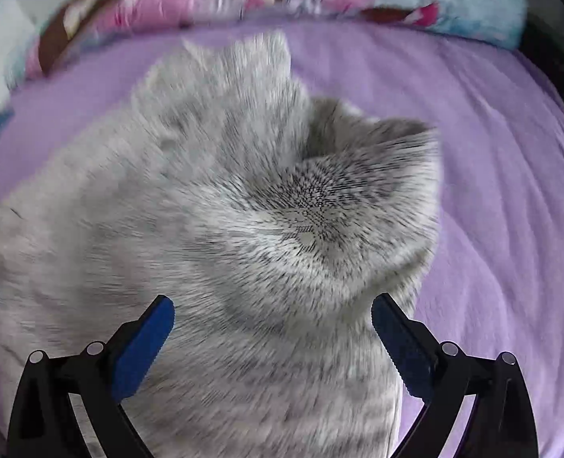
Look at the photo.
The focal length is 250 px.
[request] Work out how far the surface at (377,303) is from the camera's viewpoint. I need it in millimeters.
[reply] About 104 mm.
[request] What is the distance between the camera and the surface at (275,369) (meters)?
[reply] About 0.147 m.
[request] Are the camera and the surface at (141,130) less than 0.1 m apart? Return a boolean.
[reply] False
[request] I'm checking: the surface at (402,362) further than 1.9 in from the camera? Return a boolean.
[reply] True
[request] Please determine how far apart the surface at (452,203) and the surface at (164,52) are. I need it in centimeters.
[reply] About 50.0 cm.
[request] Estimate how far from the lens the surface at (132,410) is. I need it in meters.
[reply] About 0.133 m.
